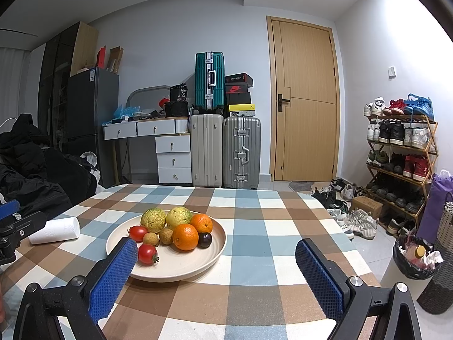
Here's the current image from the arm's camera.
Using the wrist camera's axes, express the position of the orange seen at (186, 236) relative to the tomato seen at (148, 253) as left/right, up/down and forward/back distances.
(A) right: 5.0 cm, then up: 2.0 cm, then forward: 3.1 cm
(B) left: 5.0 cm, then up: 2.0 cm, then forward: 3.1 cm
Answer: (A)
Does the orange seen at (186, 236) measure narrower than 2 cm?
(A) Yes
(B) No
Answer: (B)
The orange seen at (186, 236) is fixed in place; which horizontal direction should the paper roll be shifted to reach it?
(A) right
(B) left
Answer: (A)
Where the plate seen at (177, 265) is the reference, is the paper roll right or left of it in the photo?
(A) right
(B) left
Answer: (B)
